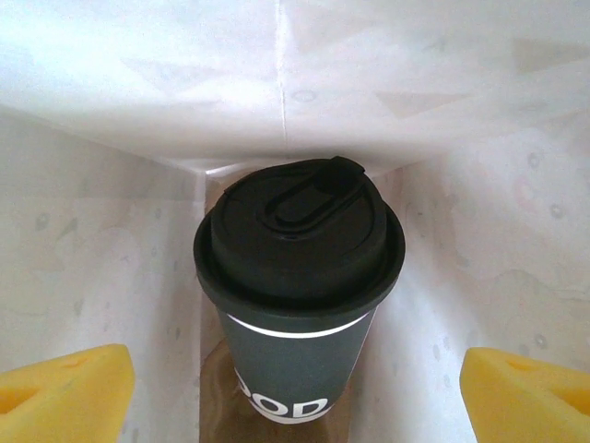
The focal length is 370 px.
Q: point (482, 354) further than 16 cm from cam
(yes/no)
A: no
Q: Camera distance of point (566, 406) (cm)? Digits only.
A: 6.3
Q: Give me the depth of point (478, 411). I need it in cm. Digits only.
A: 8.5
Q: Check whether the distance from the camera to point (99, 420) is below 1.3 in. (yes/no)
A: no
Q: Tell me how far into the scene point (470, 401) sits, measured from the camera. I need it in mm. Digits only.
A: 89
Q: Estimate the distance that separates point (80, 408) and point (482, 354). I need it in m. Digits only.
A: 0.088
